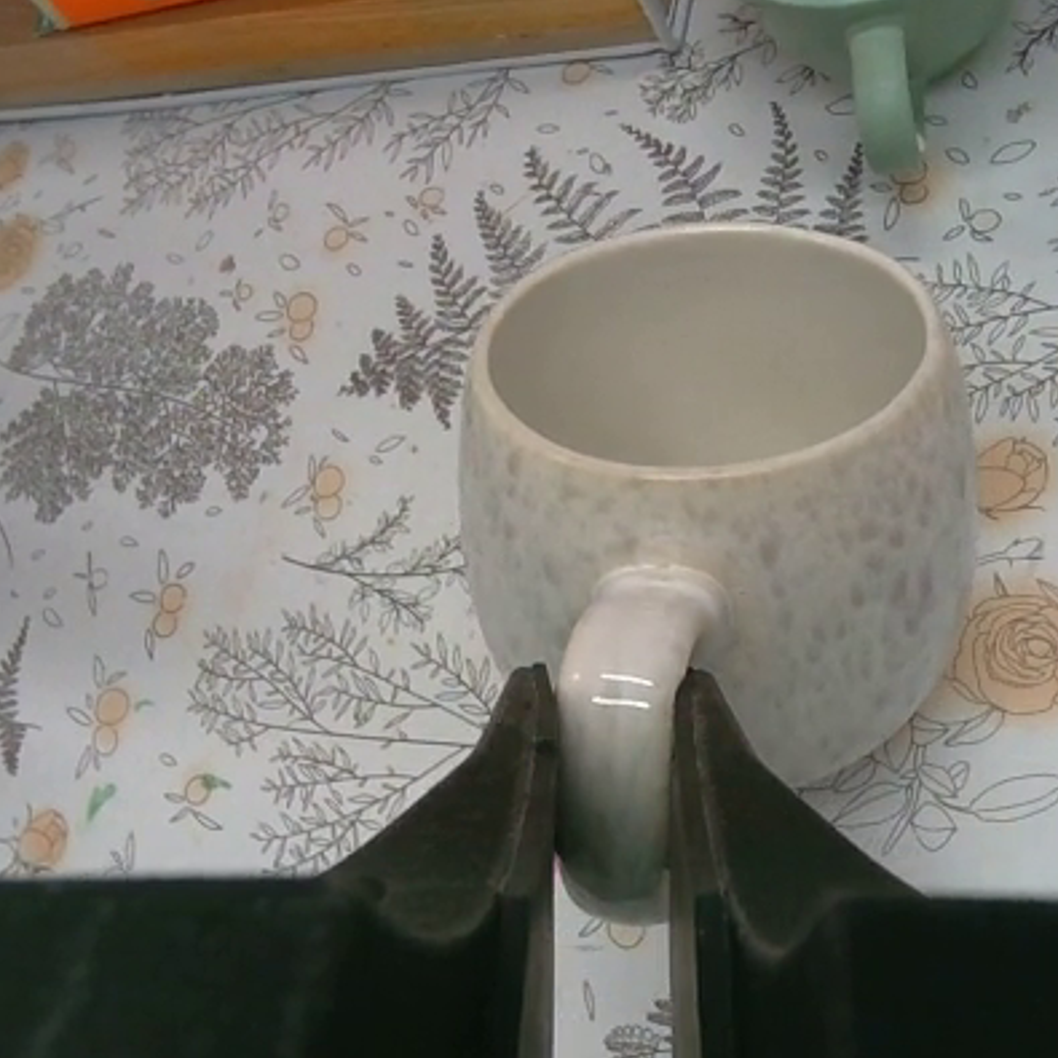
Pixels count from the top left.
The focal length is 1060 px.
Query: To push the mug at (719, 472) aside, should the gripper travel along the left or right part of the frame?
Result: right
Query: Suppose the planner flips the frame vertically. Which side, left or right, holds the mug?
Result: right
